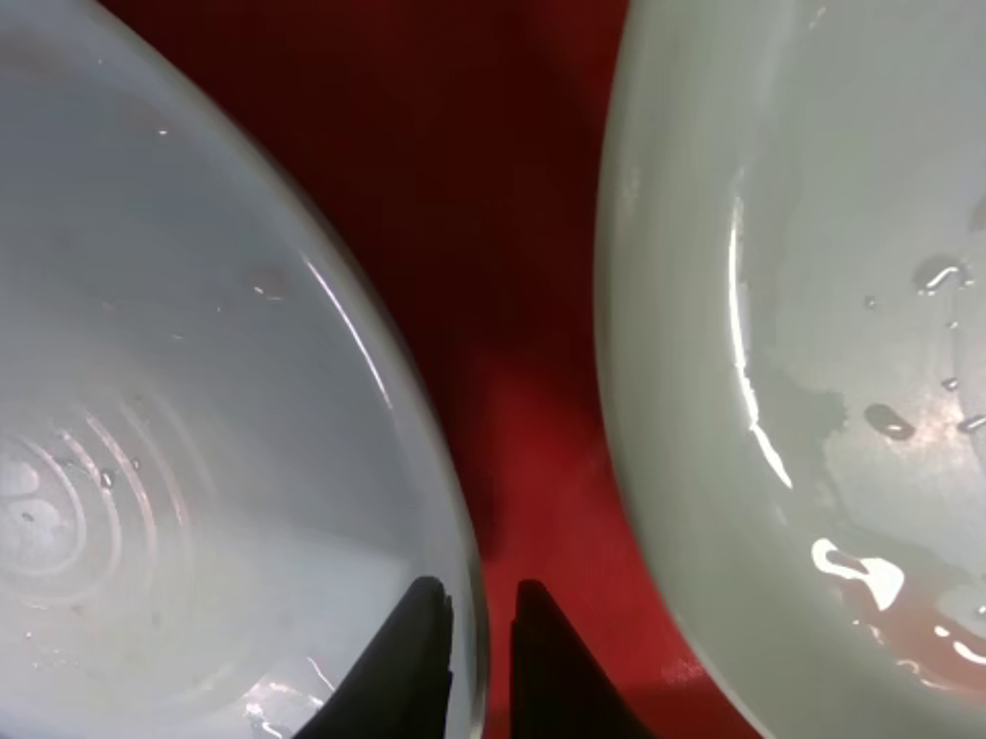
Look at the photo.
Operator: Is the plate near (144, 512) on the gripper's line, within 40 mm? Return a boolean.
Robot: false
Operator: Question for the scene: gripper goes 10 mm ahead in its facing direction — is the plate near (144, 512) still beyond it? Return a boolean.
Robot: true
